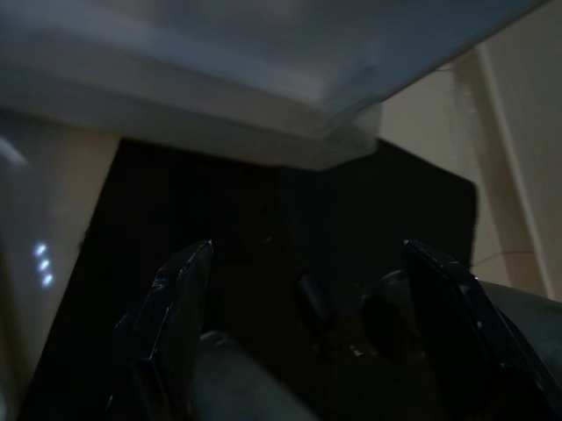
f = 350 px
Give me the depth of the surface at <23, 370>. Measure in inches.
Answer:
~20 in
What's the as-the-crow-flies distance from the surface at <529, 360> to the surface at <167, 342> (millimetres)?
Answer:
~70 mm
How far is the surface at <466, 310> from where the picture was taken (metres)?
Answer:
~0.08 m
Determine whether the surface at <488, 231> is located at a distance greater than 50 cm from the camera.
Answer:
Yes
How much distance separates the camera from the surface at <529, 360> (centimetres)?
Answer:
~7 cm
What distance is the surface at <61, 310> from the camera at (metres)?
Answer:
~0.53 m
